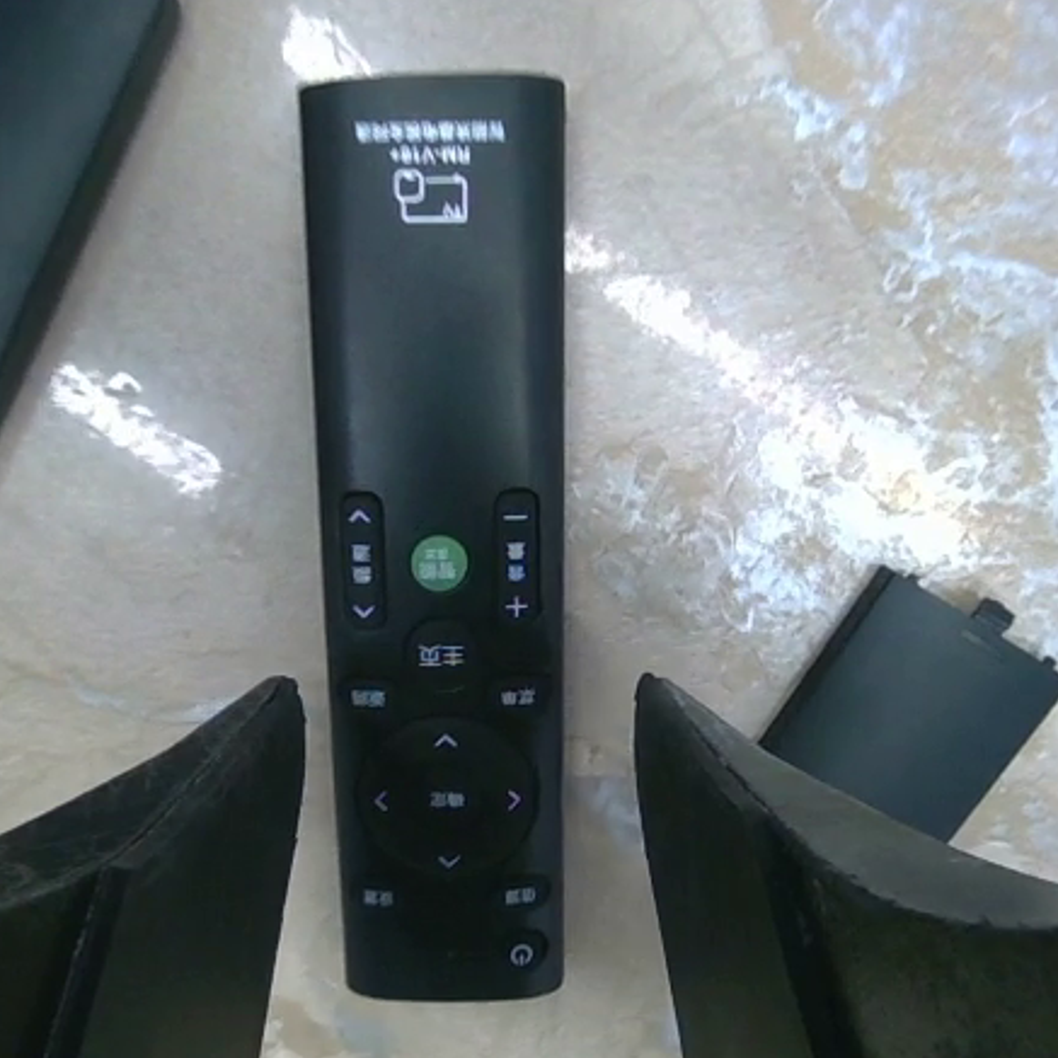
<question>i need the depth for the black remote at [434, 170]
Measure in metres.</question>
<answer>0.136 m.</answer>
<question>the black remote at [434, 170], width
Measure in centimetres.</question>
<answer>3.7 cm.</answer>
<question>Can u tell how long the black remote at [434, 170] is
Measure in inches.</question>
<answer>5.8 in.</answer>
